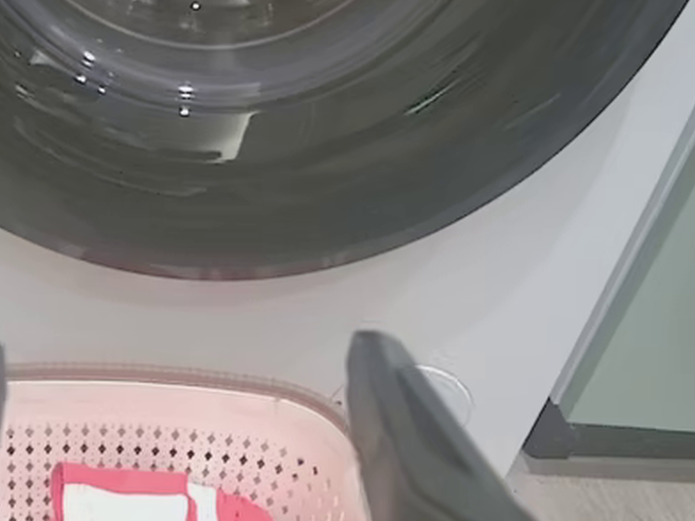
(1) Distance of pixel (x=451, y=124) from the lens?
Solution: 515 millimeters
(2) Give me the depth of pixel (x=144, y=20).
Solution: 522 millimeters
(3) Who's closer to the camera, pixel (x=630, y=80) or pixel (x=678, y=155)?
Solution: Pixel (x=630, y=80)
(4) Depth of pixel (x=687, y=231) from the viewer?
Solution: 652 millimeters
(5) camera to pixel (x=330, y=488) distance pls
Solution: 603 millimeters
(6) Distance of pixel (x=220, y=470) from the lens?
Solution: 631 millimeters
